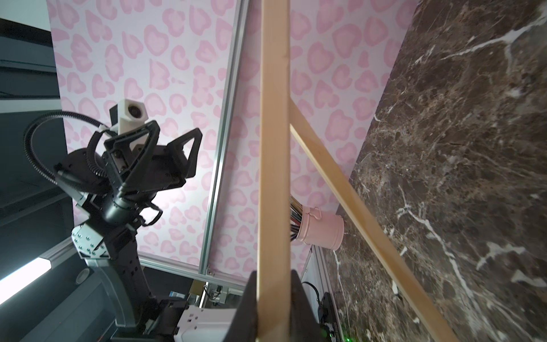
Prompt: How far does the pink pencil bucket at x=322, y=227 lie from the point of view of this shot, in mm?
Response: 492 mm

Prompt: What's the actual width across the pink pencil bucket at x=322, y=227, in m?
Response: 0.112 m

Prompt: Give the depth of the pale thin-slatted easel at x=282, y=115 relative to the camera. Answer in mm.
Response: 80 mm

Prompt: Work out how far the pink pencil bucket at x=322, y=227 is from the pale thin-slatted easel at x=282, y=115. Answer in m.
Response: 0.458 m

